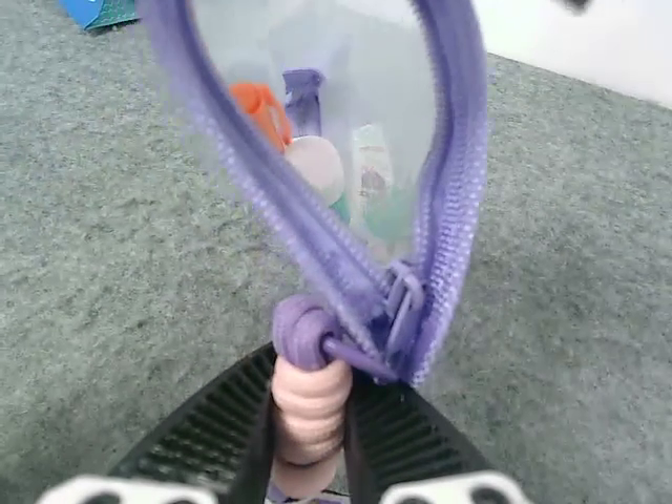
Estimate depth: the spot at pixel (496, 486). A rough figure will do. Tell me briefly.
Somewhere near 7 cm.
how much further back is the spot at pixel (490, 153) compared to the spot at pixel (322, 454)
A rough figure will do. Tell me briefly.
Roughly 26 cm.
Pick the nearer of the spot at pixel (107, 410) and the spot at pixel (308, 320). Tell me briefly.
The closer one is the spot at pixel (308, 320).
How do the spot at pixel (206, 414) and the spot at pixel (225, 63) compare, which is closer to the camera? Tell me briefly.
The spot at pixel (206, 414) is closer to the camera.
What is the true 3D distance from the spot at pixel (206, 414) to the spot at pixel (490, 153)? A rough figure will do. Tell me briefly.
Somewhere around 32 cm.
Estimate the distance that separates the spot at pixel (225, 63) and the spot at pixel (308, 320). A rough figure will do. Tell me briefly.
I get 39 cm.
